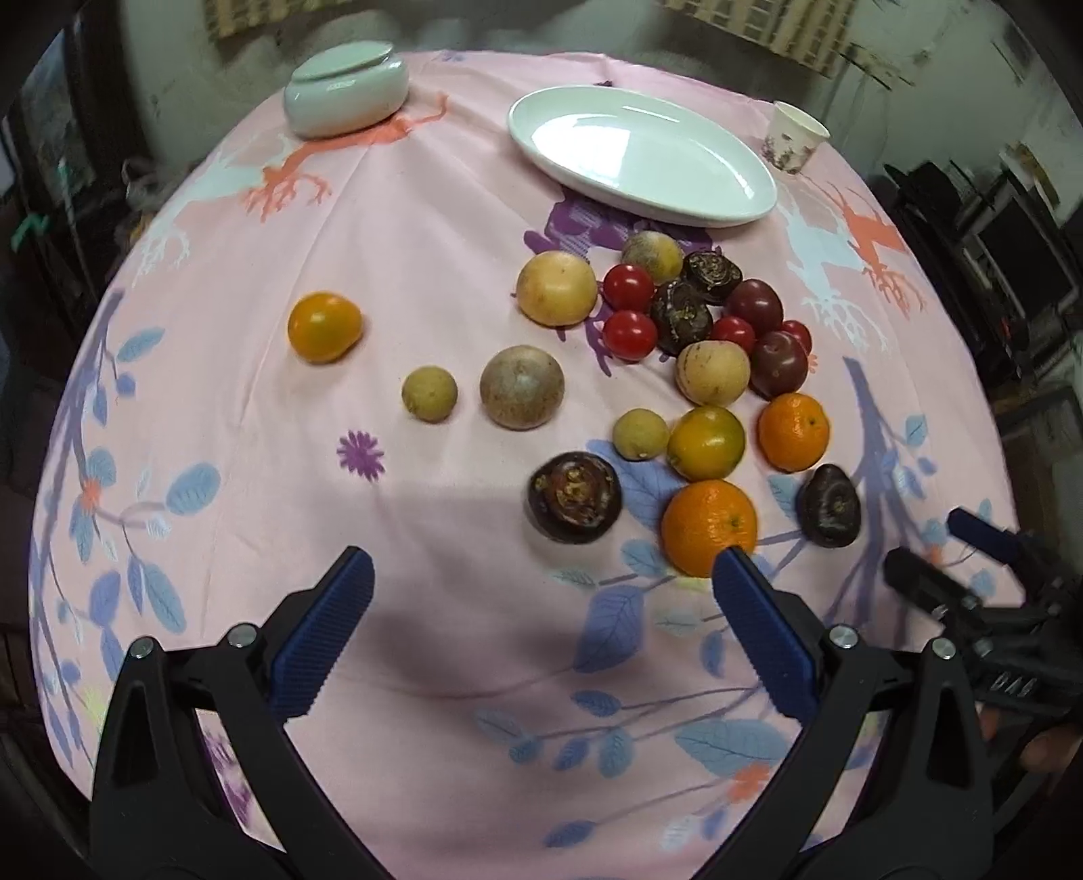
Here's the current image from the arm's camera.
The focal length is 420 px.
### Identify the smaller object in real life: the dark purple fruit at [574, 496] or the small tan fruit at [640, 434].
The small tan fruit

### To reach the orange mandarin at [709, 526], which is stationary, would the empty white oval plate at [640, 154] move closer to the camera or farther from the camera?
Closer

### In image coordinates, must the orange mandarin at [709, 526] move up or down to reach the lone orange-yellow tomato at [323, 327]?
Up

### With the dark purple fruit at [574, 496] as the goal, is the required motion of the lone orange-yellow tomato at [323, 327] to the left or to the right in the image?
Right

